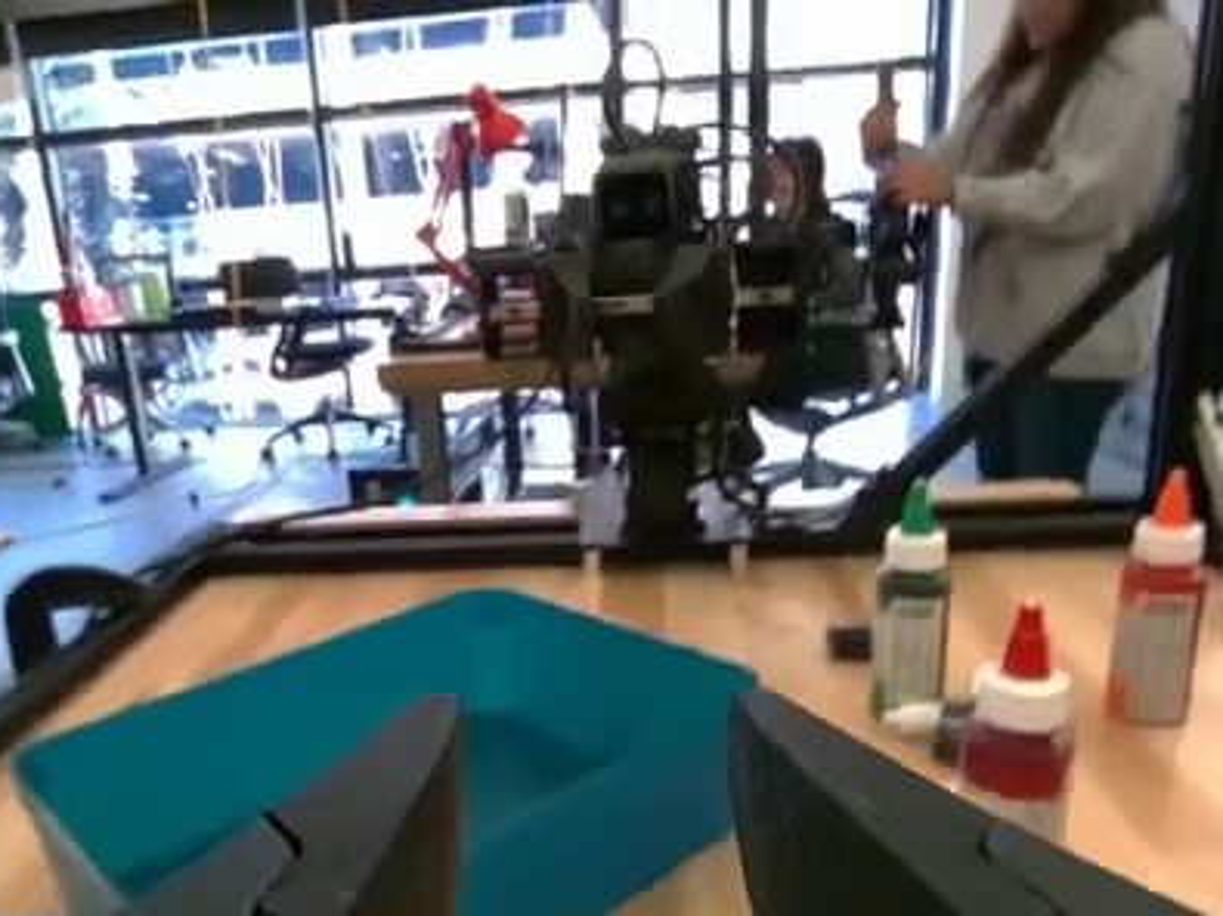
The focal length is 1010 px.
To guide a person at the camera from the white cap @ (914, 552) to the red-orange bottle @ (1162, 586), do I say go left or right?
right
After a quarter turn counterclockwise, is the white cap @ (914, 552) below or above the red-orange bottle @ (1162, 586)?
below
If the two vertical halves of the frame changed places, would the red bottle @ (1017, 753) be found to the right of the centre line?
no
